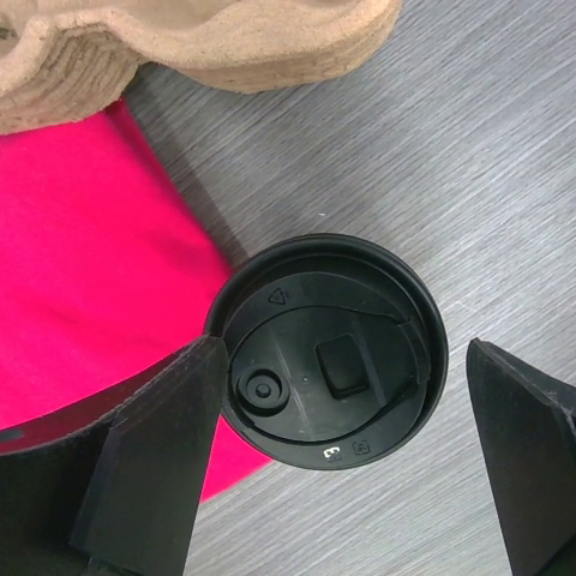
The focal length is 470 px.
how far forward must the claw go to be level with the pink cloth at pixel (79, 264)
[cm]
7.7
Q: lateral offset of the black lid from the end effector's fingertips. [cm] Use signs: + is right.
-0.6
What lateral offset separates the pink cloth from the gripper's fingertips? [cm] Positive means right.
-13.2
